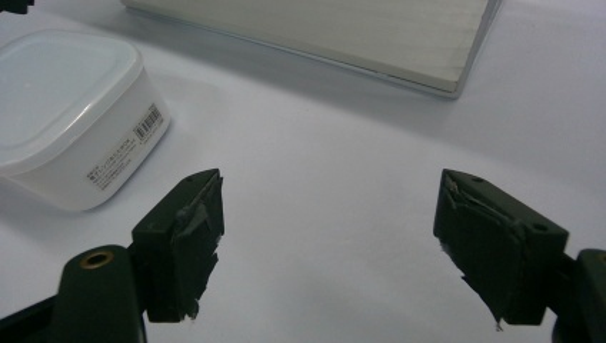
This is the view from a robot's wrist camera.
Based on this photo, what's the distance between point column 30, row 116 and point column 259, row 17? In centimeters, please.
Around 20.5 cm.
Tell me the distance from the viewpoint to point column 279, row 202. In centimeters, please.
Approximately 20.1 cm.
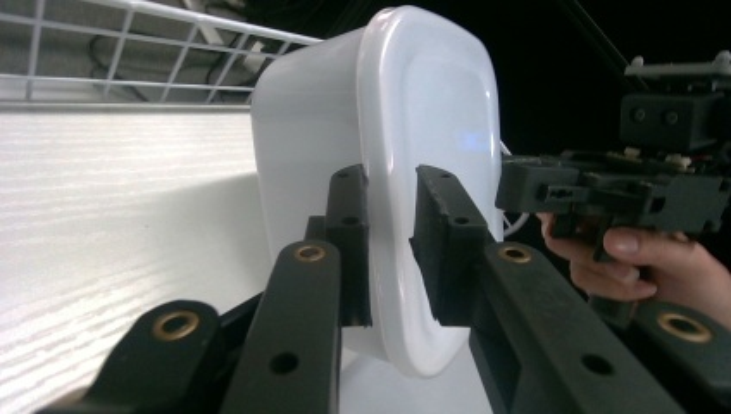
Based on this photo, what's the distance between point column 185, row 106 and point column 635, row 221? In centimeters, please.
Around 44.8 cm.
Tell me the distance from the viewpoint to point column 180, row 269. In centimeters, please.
Approximately 33.2 cm.
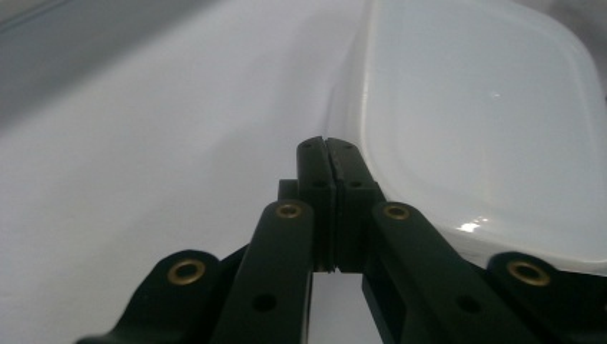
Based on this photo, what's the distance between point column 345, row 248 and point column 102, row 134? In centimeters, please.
Around 12.8 cm.
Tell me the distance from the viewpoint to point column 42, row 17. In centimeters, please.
Approximately 15.9 cm.
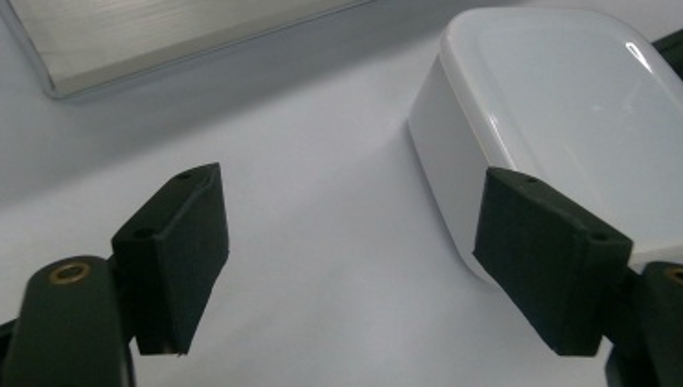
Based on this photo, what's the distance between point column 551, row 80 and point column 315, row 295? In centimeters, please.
Around 13.6 cm.
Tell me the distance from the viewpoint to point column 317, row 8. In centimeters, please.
Approximately 24.4 cm.
